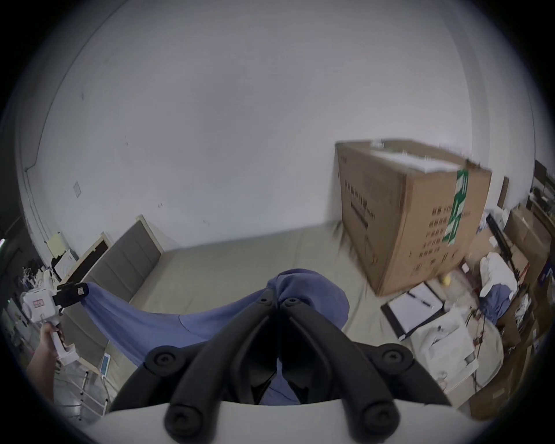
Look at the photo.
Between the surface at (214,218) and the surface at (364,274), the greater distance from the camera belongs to the surface at (214,218).
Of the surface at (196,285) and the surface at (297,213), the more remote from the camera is the surface at (297,213).
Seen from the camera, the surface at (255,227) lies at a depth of 43.6 inches.
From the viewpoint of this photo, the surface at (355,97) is 26.2 inches away.
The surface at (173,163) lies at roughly 34.2 inches from the camera.
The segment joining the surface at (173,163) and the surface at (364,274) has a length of 48.8 inches.
